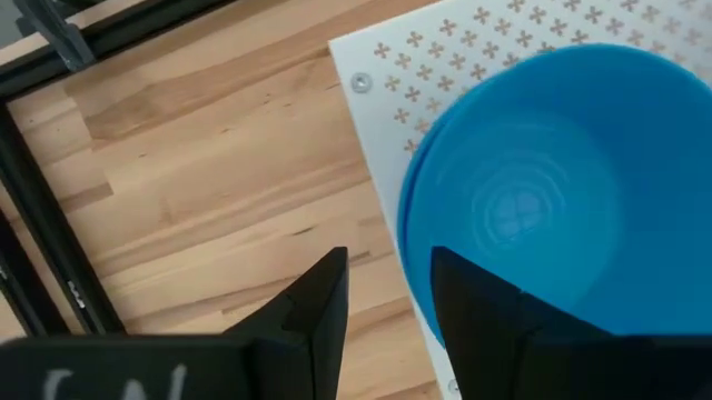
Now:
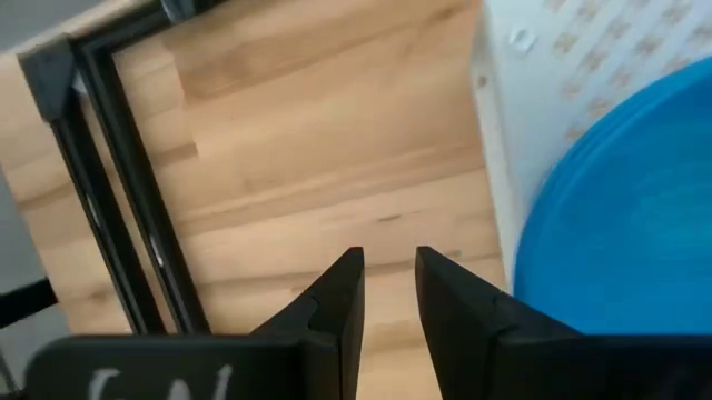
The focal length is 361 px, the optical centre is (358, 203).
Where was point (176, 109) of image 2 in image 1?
[84, 152]
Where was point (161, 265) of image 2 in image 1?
[83, 307]
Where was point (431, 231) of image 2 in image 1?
[342, 237]
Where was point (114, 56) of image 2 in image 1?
[9, 105]
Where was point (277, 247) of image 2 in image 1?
[203, 272]
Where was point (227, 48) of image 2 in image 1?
[132, 91]
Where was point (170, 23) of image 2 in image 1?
[70, 72]
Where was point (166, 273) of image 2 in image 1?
[88, 315]
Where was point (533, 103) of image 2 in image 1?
[377, 128]
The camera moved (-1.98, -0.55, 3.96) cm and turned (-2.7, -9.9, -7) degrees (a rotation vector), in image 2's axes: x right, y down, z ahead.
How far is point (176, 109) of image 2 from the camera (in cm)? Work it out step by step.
Same point in image 1: (84, 152)
Lens distortion: small
Without the rotation = (84, 152) rotated by (2.7, 9.9, 7) degrees = (178, 114)
Disparity in y = 114 - 109 = 5 px, too small to triangulate
Depth: about 31.8 cm
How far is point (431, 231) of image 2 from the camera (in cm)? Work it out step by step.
Same point in image 1: (342, 237)
Lens distortion: small
Without the rotation = (342, 237) rotated by (2.7, 9.9, 7) degrees = (401, 222)
Disparity in x = 401 - 431 = -30 px
Pixels from centre = 401 - 358 = 43 px
Depth = (focal length * move right - pixels from centre * move ahead) / disparity = (361 * (-1.98) - 43 * 3.96) / (-30) = (-714.78 - 170.28) / (-30) = -885.06 / (-30) = 29.5 cm
